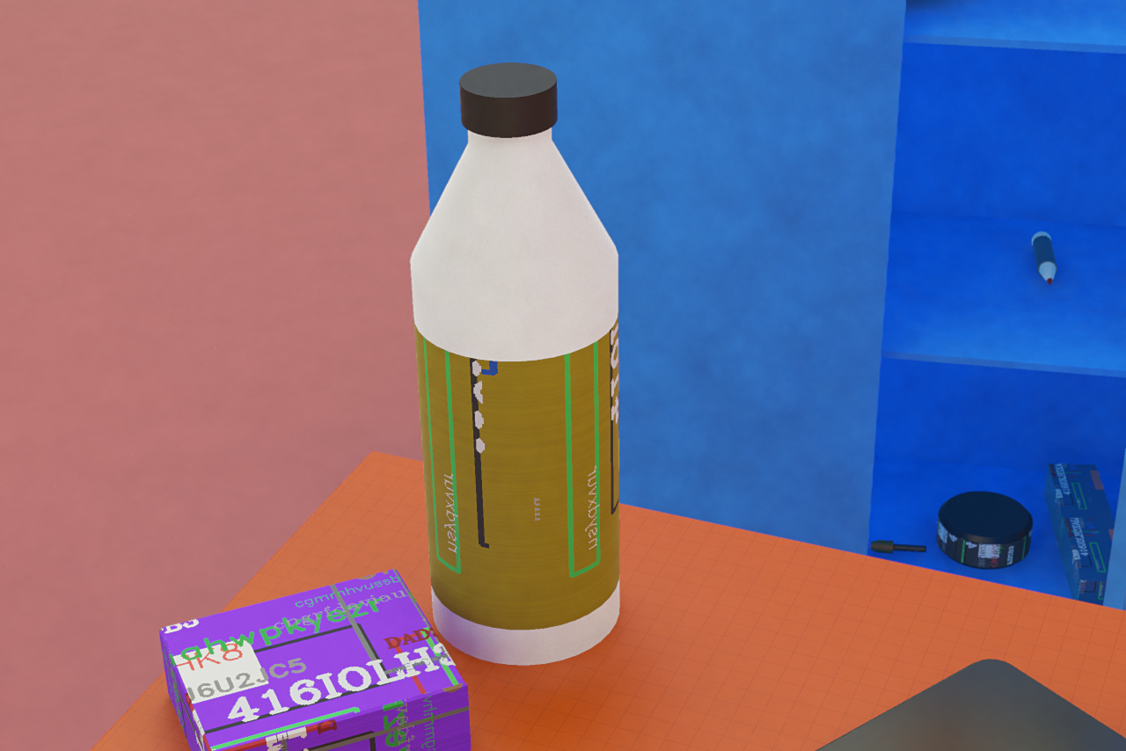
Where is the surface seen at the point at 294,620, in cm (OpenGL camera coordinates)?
(-8.9, -8.1, -64.9)

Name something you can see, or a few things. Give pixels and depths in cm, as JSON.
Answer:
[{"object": "box", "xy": [318, 674], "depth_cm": 62.4}]

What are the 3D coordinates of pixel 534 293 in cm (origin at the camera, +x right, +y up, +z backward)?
(-0.9, 2.5, -60.3)

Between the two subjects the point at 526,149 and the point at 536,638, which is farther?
the point at 536,638

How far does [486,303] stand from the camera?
604mm

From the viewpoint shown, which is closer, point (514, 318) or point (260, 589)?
point (514, 318)

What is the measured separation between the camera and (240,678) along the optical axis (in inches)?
24.53

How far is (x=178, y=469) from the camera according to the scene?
6.435 feet

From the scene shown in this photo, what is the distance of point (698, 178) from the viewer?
152.5 cm

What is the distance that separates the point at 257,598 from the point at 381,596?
0.069 meters

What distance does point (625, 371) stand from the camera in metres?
1.624

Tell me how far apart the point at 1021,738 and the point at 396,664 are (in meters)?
0.200

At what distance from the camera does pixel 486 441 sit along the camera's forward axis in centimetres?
62.8

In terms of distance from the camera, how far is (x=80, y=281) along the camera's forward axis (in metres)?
2.330

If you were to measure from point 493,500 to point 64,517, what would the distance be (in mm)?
1334

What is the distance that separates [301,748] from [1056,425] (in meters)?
1.402

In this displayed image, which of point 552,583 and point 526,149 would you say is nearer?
point 526,149

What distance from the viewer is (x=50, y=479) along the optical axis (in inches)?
76.72
